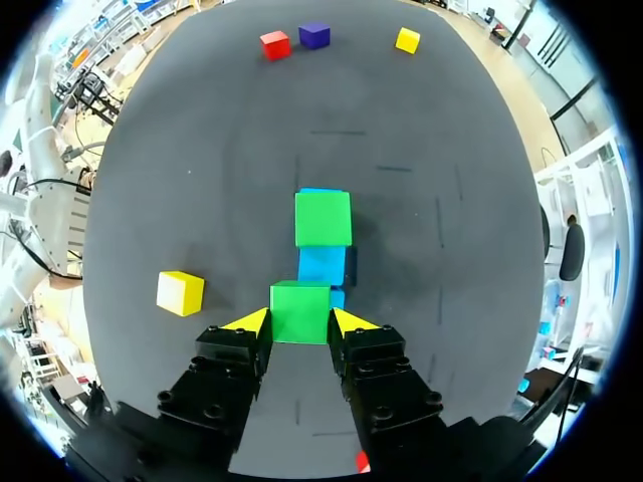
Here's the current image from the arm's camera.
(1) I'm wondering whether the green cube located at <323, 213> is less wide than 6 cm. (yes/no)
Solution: Yes.
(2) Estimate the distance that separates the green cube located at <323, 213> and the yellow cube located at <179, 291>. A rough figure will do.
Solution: 12 cm.
